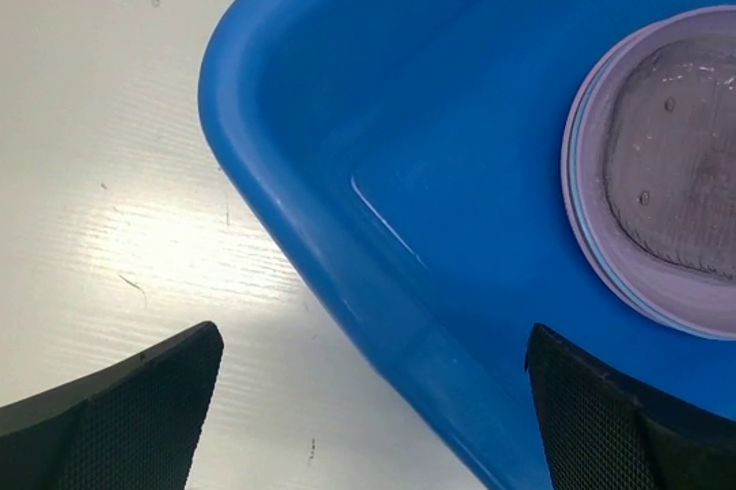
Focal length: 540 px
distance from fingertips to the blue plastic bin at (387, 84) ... 214 mm
